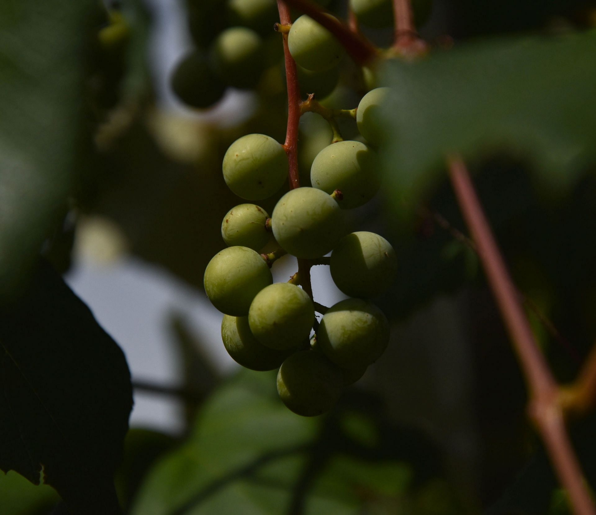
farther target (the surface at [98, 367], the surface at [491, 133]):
the surface at [98, 367]
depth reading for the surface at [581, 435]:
18.1 centimetres
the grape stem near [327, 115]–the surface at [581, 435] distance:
7.7 centimetres
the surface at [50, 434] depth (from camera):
19.8 centimetres
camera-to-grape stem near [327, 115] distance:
19.0 centimetres
